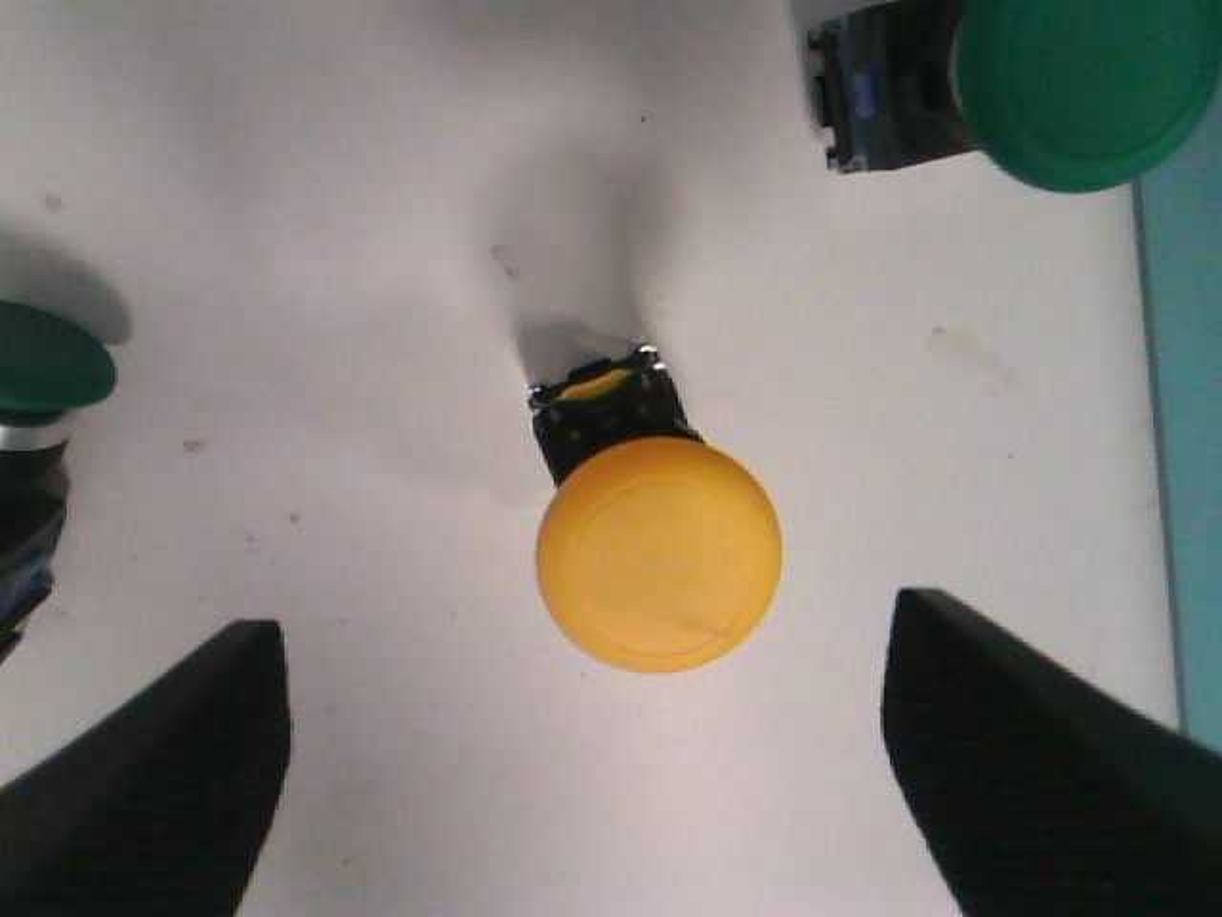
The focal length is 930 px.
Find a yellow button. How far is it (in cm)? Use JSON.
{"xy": [659, 535], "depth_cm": 14.1}
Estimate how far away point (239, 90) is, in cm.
19.2
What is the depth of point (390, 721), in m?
0.229
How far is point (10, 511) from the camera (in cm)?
19.0
